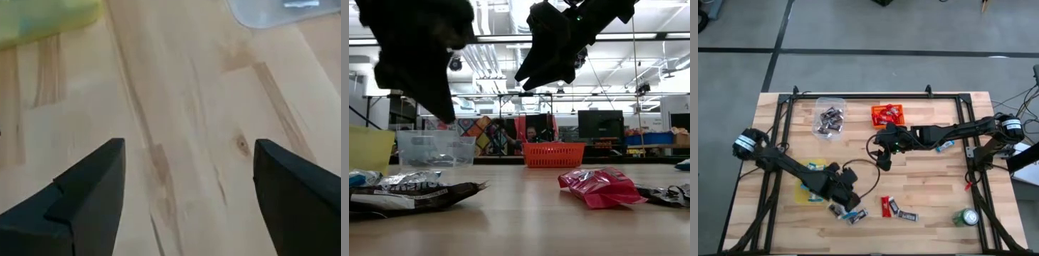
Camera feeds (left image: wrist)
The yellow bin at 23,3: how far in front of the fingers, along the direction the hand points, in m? 0.203m
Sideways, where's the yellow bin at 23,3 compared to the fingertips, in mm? left: 133mm
